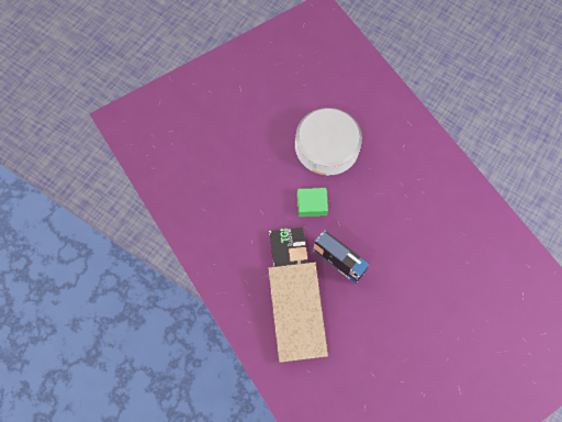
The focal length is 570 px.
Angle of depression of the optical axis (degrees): 69
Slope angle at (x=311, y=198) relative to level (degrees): 0
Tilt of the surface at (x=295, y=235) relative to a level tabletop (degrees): 0
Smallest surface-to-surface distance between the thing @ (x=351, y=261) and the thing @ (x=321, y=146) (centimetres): 8.8
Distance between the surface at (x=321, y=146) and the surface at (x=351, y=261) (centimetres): 15.5
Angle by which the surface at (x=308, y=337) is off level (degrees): 8
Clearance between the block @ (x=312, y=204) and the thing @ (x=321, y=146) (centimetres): 2.3
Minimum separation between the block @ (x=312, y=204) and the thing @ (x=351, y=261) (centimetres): 3.3
